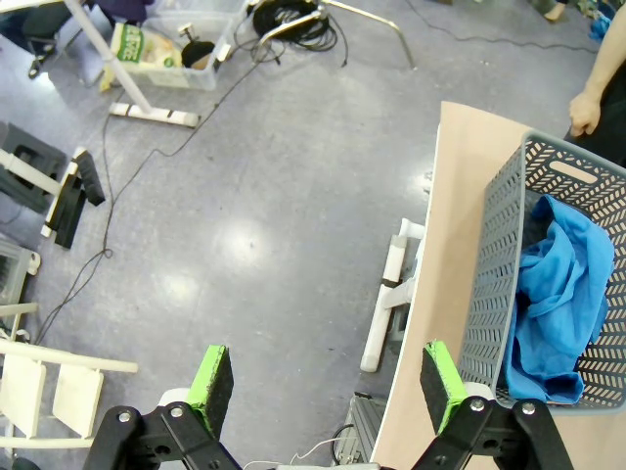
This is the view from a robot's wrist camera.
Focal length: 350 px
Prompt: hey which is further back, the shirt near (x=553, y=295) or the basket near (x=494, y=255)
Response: Between the shirt near (x=553, y=295) and the basket near (x=494, y=255), the object deeper in the scene is the basket.

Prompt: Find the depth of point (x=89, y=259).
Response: The camera is separated from point (x=89, y=259) by 135.8 cm.

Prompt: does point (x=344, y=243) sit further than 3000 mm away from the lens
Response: No

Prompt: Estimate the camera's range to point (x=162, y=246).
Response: From the lens, point (x=162, y=246) is about 135.1 cm away.

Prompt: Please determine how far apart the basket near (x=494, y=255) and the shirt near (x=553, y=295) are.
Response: The actual distance between the basket near (x=494, y=255) and the shirt near (x=553, y=295) is close to 8.9 cm.

